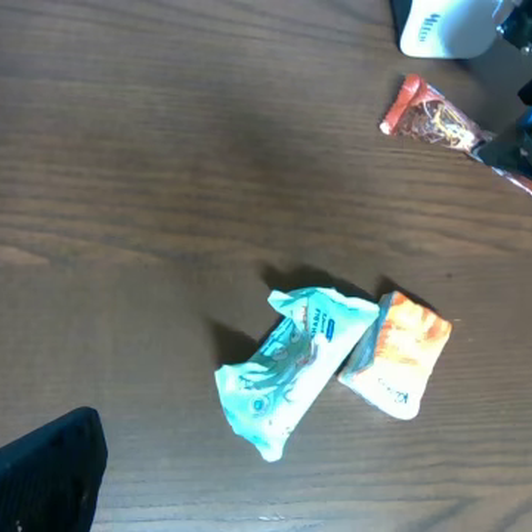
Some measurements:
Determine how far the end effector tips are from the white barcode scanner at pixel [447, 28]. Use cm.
About 40.0 cm straight-line.
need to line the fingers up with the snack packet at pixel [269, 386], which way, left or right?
Confirmed: left.
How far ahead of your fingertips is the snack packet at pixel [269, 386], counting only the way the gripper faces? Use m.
About 0.163 m along the axis.
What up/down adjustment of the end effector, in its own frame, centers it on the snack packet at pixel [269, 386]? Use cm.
Shift 12.4 cm down.
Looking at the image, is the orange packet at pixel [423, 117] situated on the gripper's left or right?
Should be right.
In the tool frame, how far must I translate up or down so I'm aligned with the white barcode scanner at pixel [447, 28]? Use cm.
Go 7.5 cm up.
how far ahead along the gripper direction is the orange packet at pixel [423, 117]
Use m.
The orange packet at pixel [423, 117]: 0.354 m.
